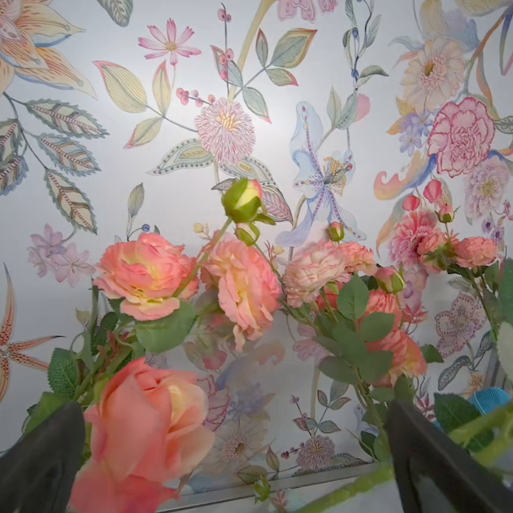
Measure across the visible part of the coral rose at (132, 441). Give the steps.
Actual size ≈ 6.0 cm
Edges: (88, 409), (181, 477)
Apparent size = sqrt((181 - 88)^2 + (477 - 409)^2) = 115 px
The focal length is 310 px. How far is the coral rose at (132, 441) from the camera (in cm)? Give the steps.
Distance = focal length * actual size / apparent size = 310 * 6.0 / 115 = 16.2 cm
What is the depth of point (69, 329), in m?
0.489
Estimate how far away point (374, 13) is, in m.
0.537
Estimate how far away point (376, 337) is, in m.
0.337
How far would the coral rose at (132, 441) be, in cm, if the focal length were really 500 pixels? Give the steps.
Distance = focal length * actual size / apparent size = 500 * 6.0 / 115 = 26.1 cm
